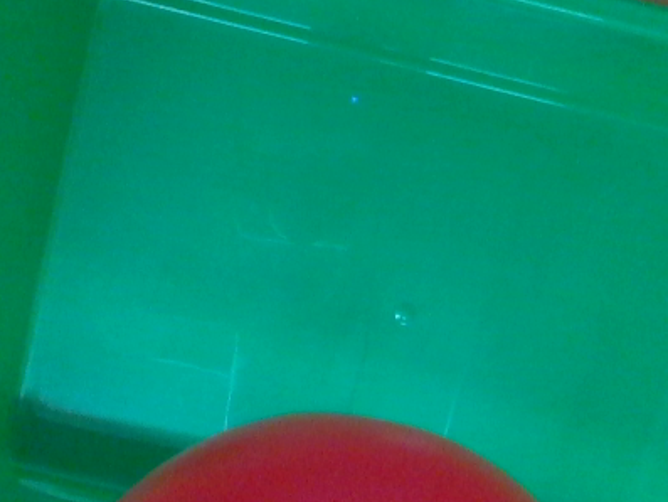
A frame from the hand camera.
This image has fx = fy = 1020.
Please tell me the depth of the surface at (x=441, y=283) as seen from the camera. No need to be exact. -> Depth: 0.50m.
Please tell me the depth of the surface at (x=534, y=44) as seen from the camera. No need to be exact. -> Depth: 0.41m.
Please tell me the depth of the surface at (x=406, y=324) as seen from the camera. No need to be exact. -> Depth: 0.50m.
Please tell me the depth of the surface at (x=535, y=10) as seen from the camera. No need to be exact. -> Depth: 0.36m.
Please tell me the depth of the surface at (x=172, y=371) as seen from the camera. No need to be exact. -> Depth: 0.50m.
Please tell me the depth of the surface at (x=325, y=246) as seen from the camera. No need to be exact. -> Depth: 0.49m.
